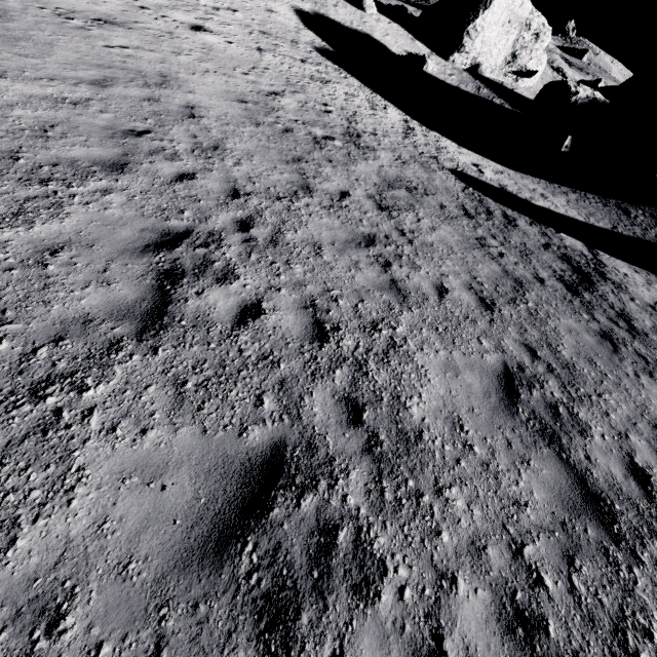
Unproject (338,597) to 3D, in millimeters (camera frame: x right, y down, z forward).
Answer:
(78, 2150, 2621)

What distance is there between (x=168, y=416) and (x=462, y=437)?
11.2 ft

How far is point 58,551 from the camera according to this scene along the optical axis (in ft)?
7.77

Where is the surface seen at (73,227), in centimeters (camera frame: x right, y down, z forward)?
(-374, -148, 482)

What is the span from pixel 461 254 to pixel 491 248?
1.72 m

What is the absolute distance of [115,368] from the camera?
3.49 m

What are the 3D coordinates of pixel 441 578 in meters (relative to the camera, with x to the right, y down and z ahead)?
(1.01, 2.22, 2.91)

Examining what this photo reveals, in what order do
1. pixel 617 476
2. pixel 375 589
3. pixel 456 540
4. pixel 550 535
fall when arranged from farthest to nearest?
1. pixel 617 476
2. pixel 550 535
3. pixel 456 540
4. pixel 375 589

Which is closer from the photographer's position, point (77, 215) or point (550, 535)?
point (550, 535)

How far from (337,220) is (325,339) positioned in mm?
4055

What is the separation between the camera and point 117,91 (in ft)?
28.0

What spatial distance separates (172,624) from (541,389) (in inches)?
219

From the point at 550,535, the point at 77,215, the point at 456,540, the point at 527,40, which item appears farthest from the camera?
the point at 527,40

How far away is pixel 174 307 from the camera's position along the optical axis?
432cm

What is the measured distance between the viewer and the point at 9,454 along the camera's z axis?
2695mm

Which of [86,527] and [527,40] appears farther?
[527,40]

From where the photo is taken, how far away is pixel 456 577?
2949mm

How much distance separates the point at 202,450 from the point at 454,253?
764 centimetres

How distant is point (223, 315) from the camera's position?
4469 millimetres

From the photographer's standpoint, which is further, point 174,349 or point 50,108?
point 50,108

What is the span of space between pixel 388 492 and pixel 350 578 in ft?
2.79

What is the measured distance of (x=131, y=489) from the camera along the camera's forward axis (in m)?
2.77

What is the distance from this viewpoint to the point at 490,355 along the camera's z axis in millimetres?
5617
